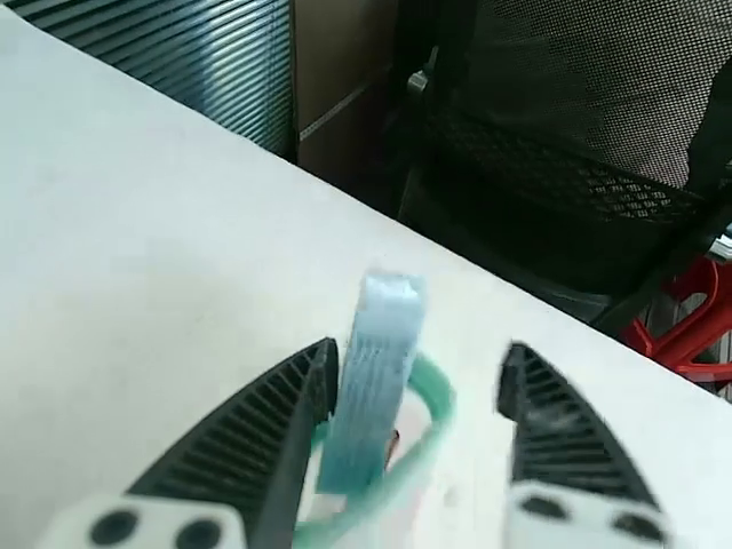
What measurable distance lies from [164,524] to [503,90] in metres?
0.631

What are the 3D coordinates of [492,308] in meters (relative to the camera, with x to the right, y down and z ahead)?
(0.097, 0.028, 0.437)

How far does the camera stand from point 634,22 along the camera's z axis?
1.678 ft

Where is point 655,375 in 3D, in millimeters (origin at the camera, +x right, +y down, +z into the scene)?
(232, 84, 432)

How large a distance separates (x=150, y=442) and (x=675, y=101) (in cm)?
58.6

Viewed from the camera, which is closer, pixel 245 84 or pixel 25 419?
pixel 25 419

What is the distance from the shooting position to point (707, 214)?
624mm

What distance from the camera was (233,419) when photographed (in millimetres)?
99

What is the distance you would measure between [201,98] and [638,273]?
78.8cm

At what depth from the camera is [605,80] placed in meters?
0.559

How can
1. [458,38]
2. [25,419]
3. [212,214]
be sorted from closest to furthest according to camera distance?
[25,419]
[212,214]
[458,38]

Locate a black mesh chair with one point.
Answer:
(546, 141)

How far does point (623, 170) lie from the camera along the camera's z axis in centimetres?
61.7

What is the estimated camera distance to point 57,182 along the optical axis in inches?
16.67

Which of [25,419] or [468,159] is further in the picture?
[468,159]

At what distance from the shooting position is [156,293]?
0.384 meters

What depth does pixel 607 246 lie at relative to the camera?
69.1 centimetres

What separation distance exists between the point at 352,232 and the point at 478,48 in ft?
0.998
